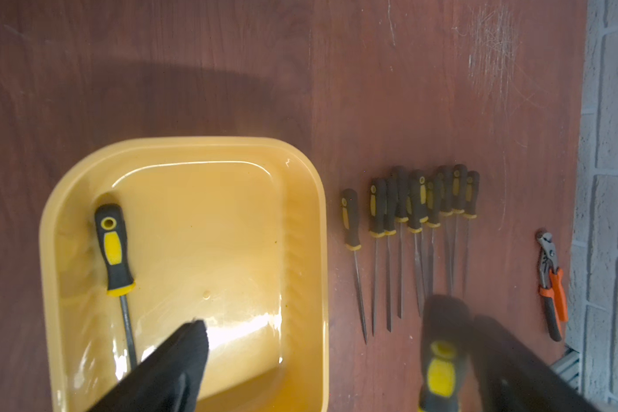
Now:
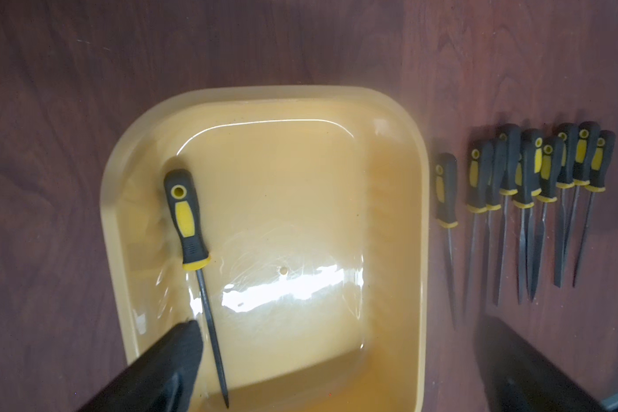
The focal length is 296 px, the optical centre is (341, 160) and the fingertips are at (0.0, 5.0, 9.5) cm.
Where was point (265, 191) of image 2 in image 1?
[191, 221]
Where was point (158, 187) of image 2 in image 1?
[88, 220]
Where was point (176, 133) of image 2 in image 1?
[109, 172]
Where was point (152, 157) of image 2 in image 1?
[84, 193]
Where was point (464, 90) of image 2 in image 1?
[362, 139]
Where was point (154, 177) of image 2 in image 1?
[86, 210]
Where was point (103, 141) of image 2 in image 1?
[35, 180]
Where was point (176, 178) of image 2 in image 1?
[107, 211]
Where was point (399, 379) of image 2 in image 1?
[311, 391]
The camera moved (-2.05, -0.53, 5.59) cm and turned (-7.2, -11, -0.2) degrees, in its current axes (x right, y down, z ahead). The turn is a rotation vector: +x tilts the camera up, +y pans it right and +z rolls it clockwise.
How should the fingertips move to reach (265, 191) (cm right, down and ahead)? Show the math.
Match in image 1: (191, 221)
Lens distortion: small, but non-square pixels can throw off triangulation
Estimated depth ≈ 21.0 cm
Right of the camera ≈ -5.4 cm
Down from the camera ≈ 2.0 cm
From the fingertips = (right, down, depth) − fingertips = (-5.4, 2.0, 21.0) − (0.0, 5.0, 9.5) = (-5.4, -3.0, 11.5) cm
Between the fingers? no
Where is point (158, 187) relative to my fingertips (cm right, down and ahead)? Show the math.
Match in image 1: (88, 220)
Lens distortion: small
Without the rotation = (88, 220) rotated by (7.2, 11, 0.2) degrees = (176, 176)
Disparity in x = 176 − 158 = 18 px
Pixels from centre = 176 − 341 = -165 px
Depth = (focal length × move right − pixels from centre × move ahead) ÷ disparity = (296 × (-2.05) − (-165) × 5.59) ÷ 18 = (-606.8 − (-922.35)) ÷ 18 = 315.55 ÷ 18 = 17.5 cm
Right of the camera = (x − centre x) × depth ÷ focal length = (158 − 341) × 17.5 ÷ 296 = -10.8 cm
Down from the camera = (y − centre y) × depth ÷ focal length = (187 − 160) × 17.5 ÷ 296 = 1.6 cm
From the fingertips = (right, down, depth) − fingertips = (-10.8, 1.6, 17.5) − (0.0, 5.0, 9.5) = (-10.8, -3.4, 8.0) cm
Between the fingers? no
